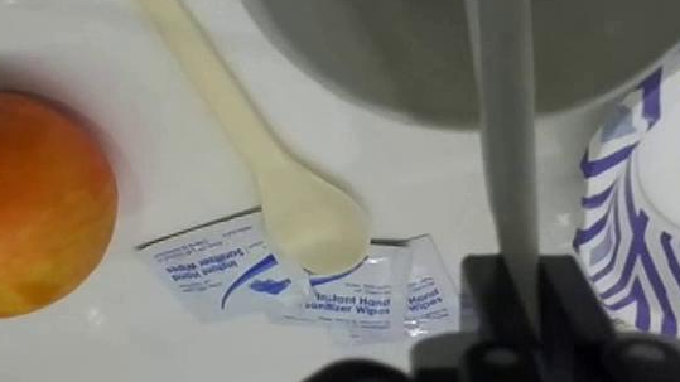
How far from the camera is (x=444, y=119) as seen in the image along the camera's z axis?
17.4 centimetres

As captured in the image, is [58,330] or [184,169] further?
[58,330]

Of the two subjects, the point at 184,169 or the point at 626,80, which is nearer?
the point at 626,80

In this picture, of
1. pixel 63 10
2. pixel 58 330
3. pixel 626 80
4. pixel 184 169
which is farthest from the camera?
pixel 58 330

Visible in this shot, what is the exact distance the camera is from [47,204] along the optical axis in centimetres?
28.7

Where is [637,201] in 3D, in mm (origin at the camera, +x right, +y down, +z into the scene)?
(105, 4, 324)

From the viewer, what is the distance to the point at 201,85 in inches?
11.88

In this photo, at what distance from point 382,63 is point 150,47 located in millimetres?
135

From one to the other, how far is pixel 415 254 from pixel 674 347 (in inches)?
8.86

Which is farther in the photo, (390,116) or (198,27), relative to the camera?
(198,27)

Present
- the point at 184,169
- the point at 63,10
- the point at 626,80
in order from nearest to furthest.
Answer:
1. the point at 626,80
2. the point at 63,10
3. the point at 184,169

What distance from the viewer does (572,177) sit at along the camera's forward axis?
322mm

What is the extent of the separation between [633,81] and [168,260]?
0.234m

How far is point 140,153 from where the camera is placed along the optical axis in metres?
0.326

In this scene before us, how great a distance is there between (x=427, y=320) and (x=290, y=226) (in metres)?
0.078

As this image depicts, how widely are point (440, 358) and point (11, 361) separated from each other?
322mm

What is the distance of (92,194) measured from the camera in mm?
300

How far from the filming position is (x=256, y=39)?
291mm

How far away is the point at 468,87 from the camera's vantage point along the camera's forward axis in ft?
0.599

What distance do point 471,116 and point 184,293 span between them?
22.4 cm

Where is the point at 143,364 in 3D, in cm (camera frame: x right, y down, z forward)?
(-8.7, 7.7, 40.9)

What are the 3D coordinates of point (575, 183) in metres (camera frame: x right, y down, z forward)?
(0.083, -0.003, 0.323)

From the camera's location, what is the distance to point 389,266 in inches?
14.00
